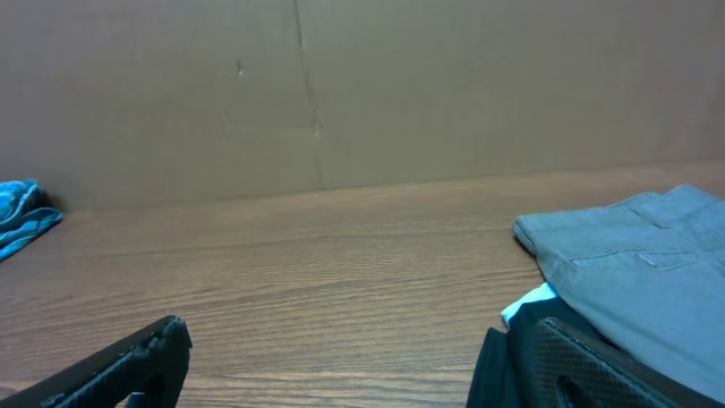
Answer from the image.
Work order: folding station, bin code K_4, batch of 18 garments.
> Range to the cardboard wall located at <341, 91> (centimeters)? Format: JSON
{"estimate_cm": 56.1}
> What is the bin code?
The bin code is K_4.
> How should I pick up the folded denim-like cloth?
Pinch a fold and lift gently.
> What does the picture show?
A wood-grain surface with some cloth items on it, a plain brownish-grey wall behind, and dark gripper fingers at the bottom edge.
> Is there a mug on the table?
No, there is no mug in view.
